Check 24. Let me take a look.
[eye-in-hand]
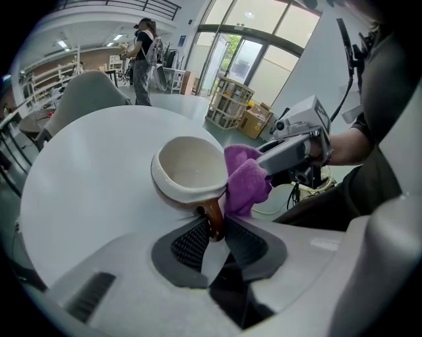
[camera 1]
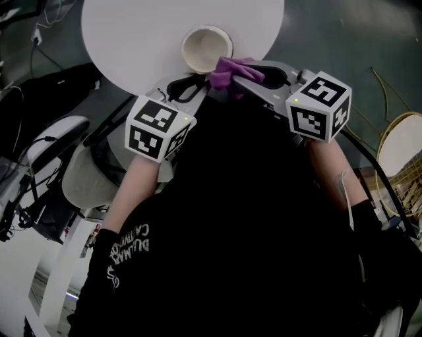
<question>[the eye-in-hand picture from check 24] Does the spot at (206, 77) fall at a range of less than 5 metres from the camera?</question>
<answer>Yep.</answer>
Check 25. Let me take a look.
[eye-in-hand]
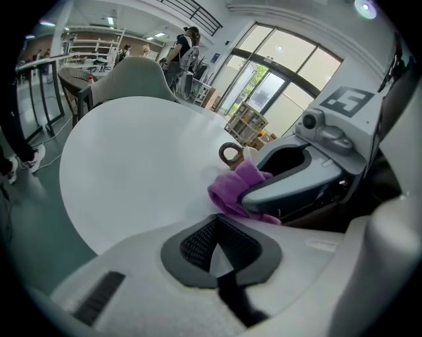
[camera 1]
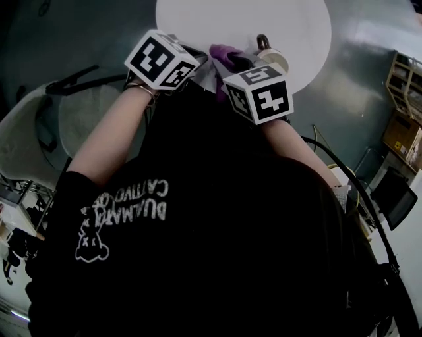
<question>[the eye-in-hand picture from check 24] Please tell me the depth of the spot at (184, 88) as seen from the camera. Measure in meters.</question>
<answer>2.90</answer>
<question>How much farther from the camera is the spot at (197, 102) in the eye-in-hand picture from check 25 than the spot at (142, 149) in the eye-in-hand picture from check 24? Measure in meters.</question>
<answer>3.18</answer>
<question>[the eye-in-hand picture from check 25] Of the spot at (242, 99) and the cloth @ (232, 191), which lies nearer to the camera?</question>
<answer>cloth @ (232, 191)</answer>
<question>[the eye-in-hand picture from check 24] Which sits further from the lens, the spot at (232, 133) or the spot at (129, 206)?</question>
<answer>spot at (232, 133)</answer>
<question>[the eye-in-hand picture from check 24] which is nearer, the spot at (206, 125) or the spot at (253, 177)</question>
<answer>spot at (253, 177)</answer>
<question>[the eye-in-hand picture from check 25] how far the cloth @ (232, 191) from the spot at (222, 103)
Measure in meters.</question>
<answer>4.50</answer>
